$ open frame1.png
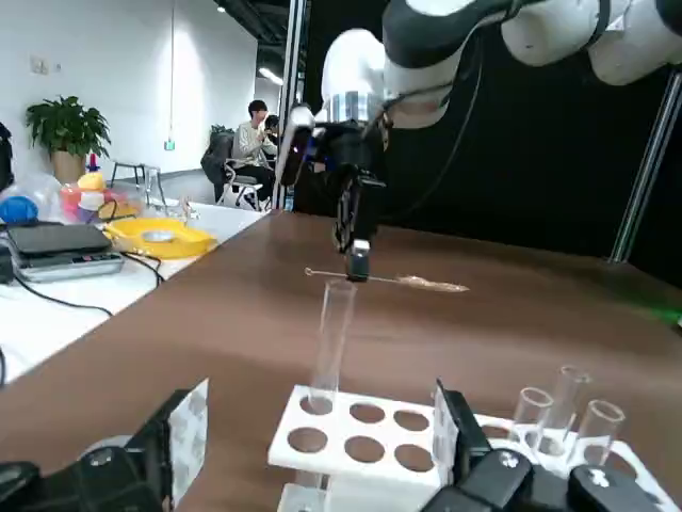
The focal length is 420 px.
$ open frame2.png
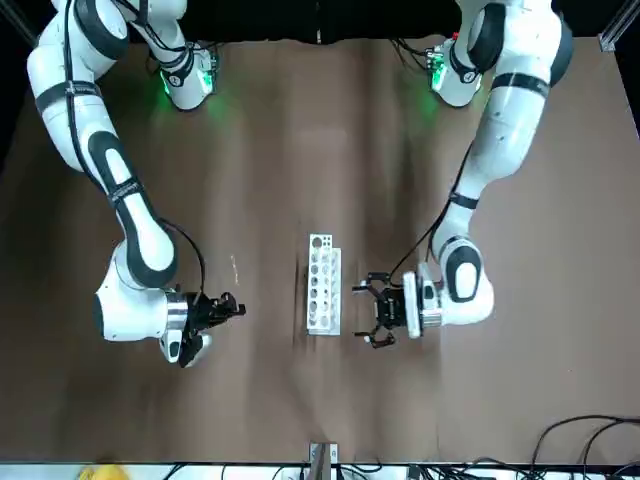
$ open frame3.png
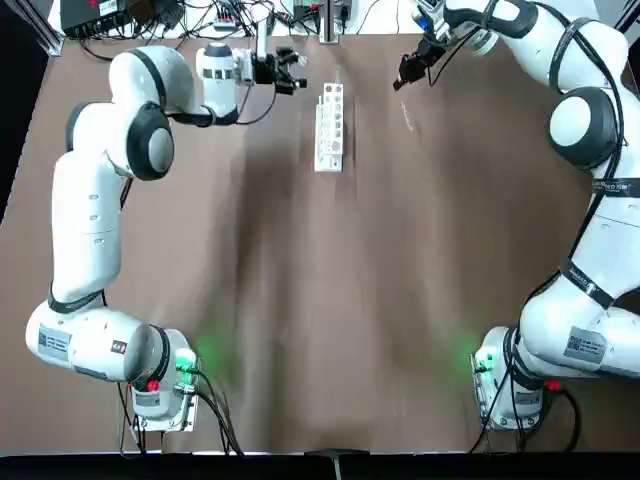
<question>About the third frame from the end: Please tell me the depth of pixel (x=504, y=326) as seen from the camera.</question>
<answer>688 mm</answer>
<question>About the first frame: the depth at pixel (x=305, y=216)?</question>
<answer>1404 mm</answer>
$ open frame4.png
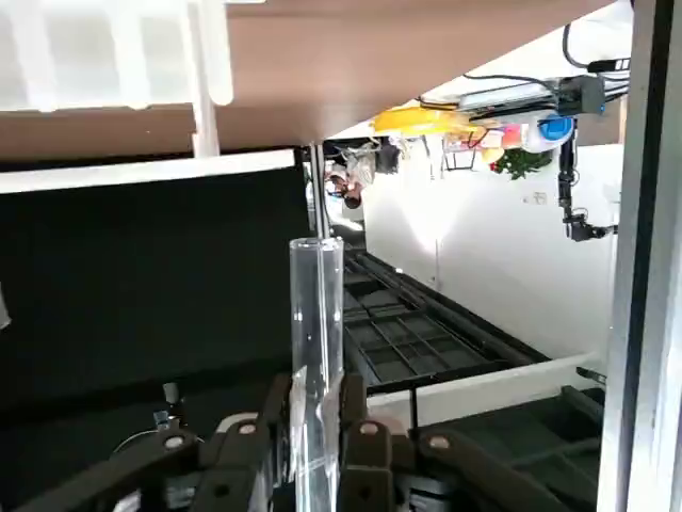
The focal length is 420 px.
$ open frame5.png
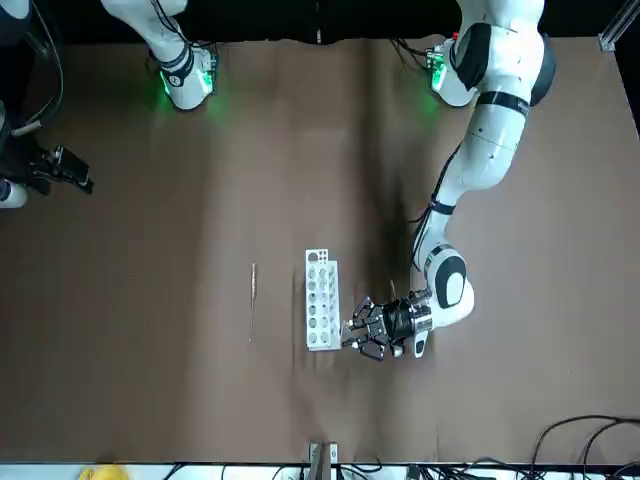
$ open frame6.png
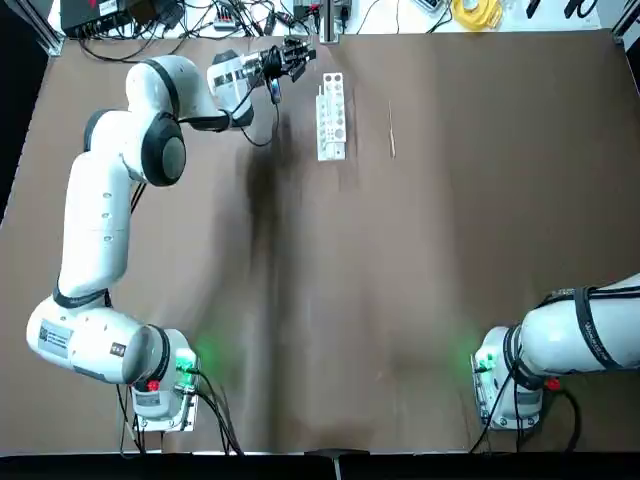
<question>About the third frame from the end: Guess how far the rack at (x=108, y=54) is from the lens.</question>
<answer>169 mm</answer>
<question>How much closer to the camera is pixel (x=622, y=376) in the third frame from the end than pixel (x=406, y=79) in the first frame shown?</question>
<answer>256 mm</answer>
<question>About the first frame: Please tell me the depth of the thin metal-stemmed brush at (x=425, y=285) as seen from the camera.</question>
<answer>841 mm</answer>
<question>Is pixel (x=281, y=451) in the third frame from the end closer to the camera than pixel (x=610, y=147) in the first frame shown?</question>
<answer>yes</answer>
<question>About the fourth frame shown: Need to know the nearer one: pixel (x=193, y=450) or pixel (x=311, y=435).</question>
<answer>pixel (x=193, y=450)</answer>
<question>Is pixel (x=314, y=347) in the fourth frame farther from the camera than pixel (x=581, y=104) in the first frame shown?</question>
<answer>no</answer>
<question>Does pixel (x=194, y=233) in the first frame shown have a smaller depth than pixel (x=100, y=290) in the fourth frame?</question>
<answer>yes</answer>
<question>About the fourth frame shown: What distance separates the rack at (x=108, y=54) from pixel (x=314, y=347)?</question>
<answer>147 mm</answer>
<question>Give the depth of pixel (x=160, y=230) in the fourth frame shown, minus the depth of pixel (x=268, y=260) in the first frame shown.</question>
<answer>455 mm</answer>
